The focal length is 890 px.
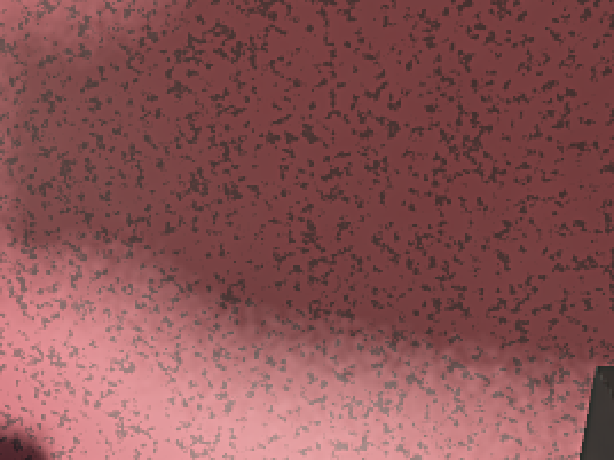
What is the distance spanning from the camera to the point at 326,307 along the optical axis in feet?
0.42

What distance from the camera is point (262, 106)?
12.0 cm

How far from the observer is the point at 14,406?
0.14 metres

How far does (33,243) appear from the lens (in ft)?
0.43

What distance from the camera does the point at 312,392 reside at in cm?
13.2

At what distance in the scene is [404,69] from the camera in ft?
0.38

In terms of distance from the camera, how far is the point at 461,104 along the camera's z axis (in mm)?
117

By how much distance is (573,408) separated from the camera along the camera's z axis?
128 millimetres
